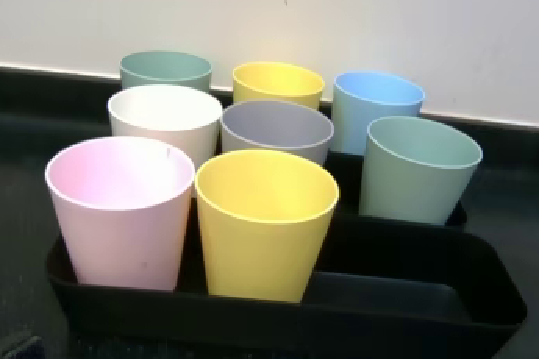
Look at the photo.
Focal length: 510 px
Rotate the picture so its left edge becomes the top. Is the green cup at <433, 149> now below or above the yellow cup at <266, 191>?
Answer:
below
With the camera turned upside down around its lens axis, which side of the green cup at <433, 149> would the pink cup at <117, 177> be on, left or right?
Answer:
right
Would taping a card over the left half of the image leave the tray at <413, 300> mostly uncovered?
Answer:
yes
